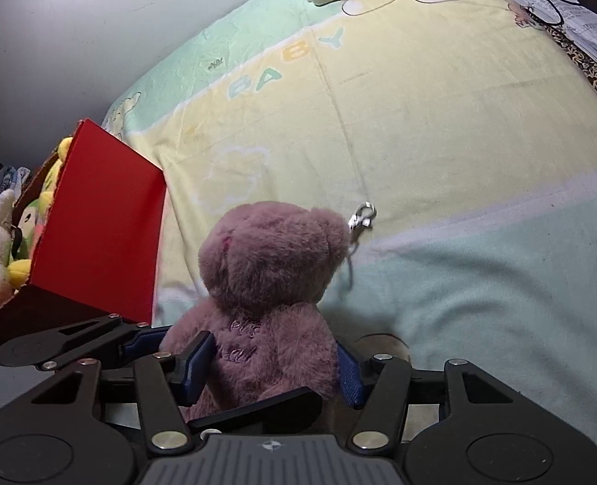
**Find the distance between the spot at (329, 132) and the camera. A rough figure will do. Write numbers in words.**
Twenty-eight centimetres

**If I'm looking through this camera, how far away is the spot at (454, 145)? A rough figure will do. Write numbers in words.**
Twenty-two centimetres

**Give me the range from the camera to the spot at (463, 351). A rough figure will do. Write numbers in words.**
Seventeen centimetres

**From this vantage point, how far off is the spot at (380, 375)? A rough figure will do. Write numbers in words.**
Eight centimetres

